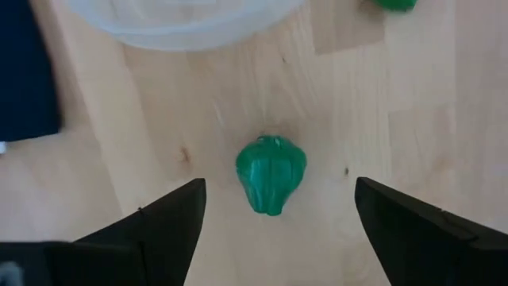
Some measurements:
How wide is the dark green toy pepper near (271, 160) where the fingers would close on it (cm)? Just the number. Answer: 4.6
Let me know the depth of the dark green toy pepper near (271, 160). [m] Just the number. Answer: 0.171
